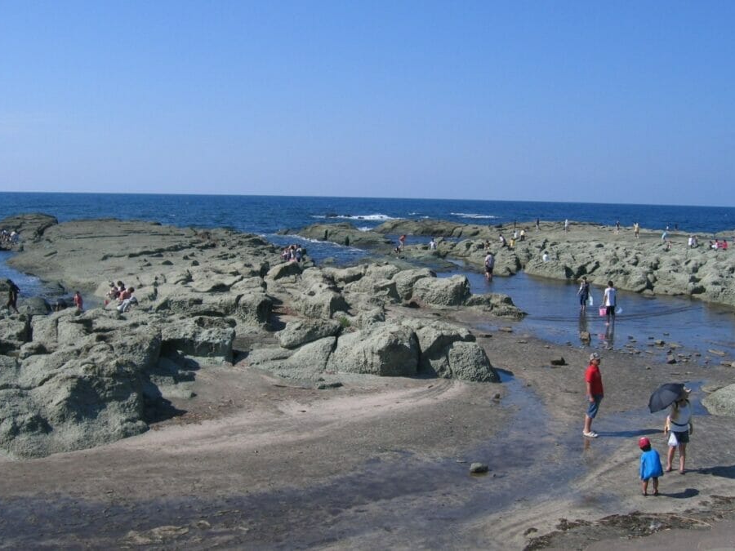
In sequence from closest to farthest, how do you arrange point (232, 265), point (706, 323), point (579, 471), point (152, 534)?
point (152, 534), point (579, 471), point (706, 323), point (232, 265)

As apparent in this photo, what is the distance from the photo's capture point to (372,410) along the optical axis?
48.0 feet

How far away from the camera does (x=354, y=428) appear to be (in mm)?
13523

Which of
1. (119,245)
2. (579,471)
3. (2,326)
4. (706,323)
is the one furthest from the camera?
(119,245)

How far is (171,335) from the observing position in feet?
56.0

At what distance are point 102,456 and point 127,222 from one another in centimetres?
5904

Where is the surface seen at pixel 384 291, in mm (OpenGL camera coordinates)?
(695, -645, -28938)

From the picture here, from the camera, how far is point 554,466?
11971 mm

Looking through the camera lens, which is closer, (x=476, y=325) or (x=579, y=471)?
(x=579, y=471)

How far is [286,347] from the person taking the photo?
18.2 meters

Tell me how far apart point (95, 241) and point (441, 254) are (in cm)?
2642

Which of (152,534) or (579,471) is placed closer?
(152,534)

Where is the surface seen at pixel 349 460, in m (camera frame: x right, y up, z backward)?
(-0.31, -3.18, -11.95)

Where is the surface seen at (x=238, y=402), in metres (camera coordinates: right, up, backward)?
(-2.71, -2.68, -14.66)

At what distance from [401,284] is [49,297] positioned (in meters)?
16.2

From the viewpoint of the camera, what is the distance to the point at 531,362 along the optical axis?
19690 millimetres

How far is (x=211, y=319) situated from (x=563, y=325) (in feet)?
45.7

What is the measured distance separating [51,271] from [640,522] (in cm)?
3864

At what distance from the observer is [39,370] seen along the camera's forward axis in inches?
549

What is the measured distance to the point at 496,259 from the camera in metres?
47.8

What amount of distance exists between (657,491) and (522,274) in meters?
34.2

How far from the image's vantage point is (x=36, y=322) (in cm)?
1839

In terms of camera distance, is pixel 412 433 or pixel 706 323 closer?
pixel 412 433
